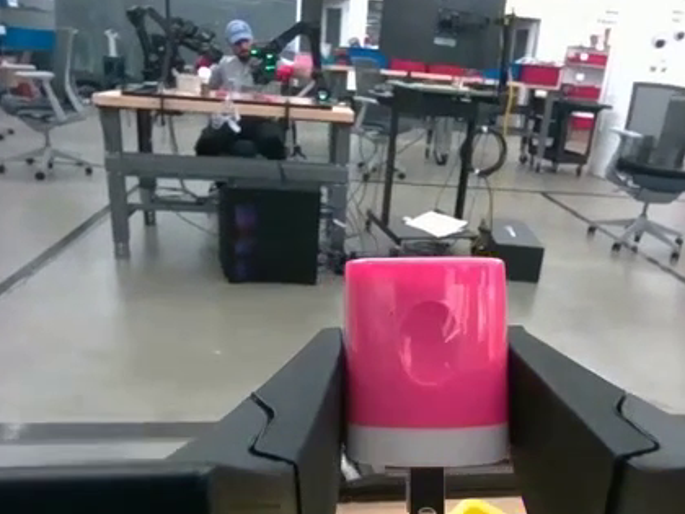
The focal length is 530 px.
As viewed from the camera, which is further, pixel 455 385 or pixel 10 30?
pixel 10 30

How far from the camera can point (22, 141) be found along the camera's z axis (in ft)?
15.95

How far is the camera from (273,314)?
243.1cm

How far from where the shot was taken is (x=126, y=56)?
4.75 meters

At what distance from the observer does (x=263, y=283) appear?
272.5 cm

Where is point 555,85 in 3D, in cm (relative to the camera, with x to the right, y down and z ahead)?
(220.5, -177.2, 535.0)

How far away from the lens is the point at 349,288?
0.309 ft

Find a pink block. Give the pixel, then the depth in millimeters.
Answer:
(424,361), 85 millimeters

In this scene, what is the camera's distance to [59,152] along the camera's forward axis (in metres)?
4.29

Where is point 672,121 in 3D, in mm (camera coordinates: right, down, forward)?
(2354, -966, 3606)

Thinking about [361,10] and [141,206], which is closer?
[141,206]

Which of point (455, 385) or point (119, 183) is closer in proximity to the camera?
point (455, 385)

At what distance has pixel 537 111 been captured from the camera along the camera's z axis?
550.0cm

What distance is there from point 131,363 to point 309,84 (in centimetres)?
186.0

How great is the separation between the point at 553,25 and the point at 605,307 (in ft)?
12.11

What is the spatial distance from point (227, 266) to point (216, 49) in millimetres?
1278

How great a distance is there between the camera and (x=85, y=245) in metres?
3.06

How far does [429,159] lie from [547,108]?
148.0cm
